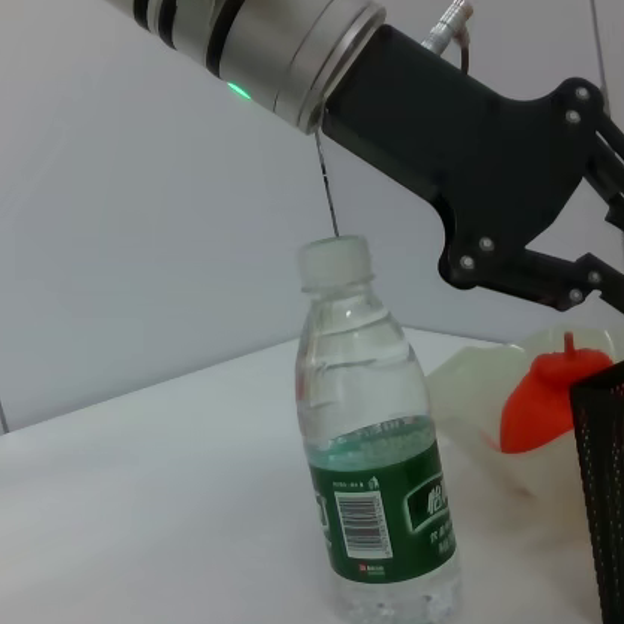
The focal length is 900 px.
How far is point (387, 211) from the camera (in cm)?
93.3
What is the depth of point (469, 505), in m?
0.522
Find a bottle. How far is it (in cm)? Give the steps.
Location: (367, 427)
Edges: (305, 449), (432, 423)
Apparent size = √((432 - 305)² + (449 - 423)²) = 130 px
True size ≈ 5.7 cm
Distance from the camera = focal length × true size / apparent size = 900 × 5.7 / 130 = 39.5 cm
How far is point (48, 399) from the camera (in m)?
0.909
